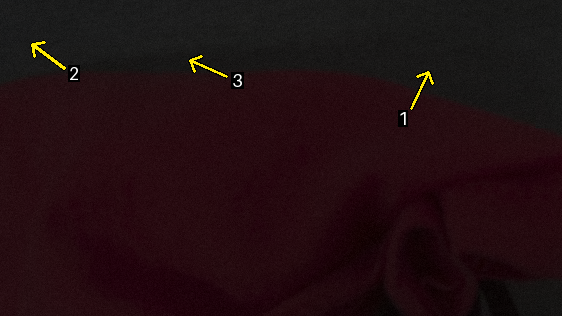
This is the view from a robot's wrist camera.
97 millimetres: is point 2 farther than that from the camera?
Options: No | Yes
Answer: Yes
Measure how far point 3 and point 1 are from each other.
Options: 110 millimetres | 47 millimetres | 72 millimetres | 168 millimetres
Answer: 72 millimetres
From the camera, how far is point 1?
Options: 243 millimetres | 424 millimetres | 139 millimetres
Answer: 139 millimetres
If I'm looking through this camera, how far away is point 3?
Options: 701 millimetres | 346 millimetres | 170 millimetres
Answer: 170 millimetres
